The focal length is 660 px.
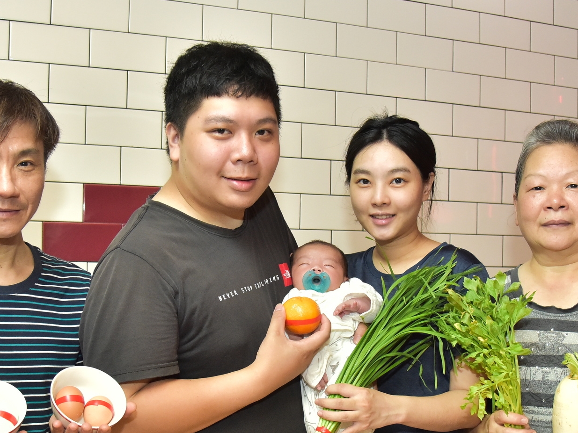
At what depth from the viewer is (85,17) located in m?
2.43

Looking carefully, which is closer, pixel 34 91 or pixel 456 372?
pixel 456 372

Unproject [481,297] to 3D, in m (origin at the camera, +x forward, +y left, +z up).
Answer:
(1.40, -0.41, -0.17)

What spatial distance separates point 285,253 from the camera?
65.9 inches

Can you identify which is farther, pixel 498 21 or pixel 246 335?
pixel 498 21

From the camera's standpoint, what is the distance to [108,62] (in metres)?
2.45

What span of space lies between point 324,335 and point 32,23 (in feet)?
5.57

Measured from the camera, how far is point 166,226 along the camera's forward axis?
1.40 meters

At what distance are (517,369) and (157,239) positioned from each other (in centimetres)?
83

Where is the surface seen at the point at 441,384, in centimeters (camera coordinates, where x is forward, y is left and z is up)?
(160, -37, -41)

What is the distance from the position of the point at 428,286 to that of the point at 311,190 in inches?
50.2

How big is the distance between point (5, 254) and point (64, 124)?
1.00m

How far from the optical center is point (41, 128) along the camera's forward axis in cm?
153

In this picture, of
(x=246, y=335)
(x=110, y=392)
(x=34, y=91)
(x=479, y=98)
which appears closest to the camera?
(x=110, y=392)

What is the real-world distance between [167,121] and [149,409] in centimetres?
63

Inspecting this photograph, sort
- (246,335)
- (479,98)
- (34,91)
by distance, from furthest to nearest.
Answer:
(479,98) > (34,91) > (246,335)

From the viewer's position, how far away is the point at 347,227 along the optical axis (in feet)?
9.08

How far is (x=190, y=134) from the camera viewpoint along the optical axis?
55.4 inches

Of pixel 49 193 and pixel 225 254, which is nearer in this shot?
pixel 225 254

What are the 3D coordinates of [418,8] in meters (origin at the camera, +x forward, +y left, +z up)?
(2.94, -0.56, 0.89)

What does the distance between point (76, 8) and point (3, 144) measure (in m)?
1.14

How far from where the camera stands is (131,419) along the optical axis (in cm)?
124

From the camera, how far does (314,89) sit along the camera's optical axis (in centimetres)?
274
